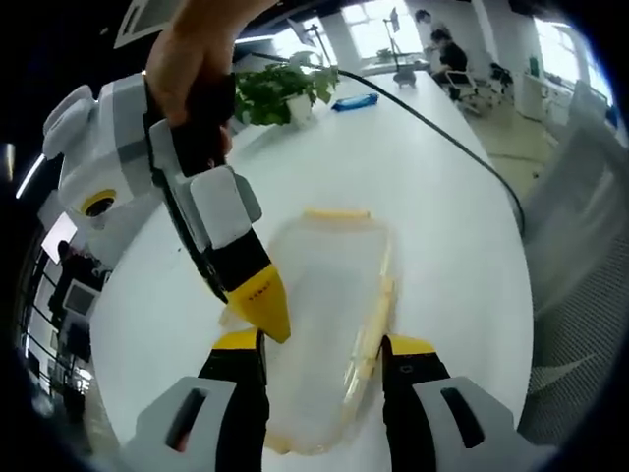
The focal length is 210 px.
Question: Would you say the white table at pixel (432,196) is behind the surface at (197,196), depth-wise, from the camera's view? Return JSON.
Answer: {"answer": true}

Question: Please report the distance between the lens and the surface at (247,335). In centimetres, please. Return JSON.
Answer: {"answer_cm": 9.4}

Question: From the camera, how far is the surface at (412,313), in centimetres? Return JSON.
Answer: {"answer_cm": 16.5}

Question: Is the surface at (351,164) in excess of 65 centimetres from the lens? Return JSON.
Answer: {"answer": false}

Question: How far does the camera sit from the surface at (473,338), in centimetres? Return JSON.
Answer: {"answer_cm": 12.6}

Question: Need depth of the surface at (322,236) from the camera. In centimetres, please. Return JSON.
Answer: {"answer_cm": 26.7}

